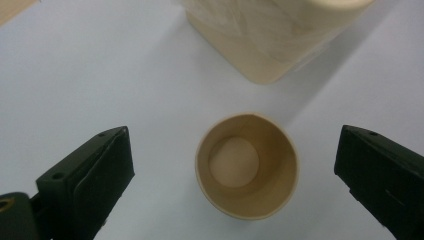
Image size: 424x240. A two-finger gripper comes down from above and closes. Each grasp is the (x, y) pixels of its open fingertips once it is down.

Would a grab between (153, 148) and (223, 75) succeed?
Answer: No

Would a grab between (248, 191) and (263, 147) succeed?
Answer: No

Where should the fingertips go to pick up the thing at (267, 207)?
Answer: [[228, 218], [252, 110]]

